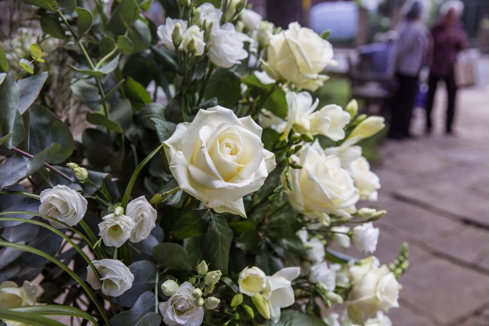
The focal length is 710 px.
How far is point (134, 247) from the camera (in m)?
0.677
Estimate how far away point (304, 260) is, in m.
0.803
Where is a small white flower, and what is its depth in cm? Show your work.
Position in the image: (62, 205)
Endpoints: (39, 195), (84, 213)
Size in pixels = √((84 − 39)² + (213 − 195)²) = 48 px
Actual size ≈ 4.1 cm
Depth = focal length × actual size / size in pixels = 710 × 4.1 / 48 = 60.6 cm
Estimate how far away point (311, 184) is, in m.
0.699
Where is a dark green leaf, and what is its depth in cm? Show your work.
Position in the image: (48, 134)
Endpoints: (31, 105), (65, 159)
Size in pixels = √((65 − 31)² + (159 − 105)²) = 64 px
Actual size ≈ 6.2 cm
Depth = focal length × actual size / size in pixels = 710 × 6.2 / 64 = 68.8 cm
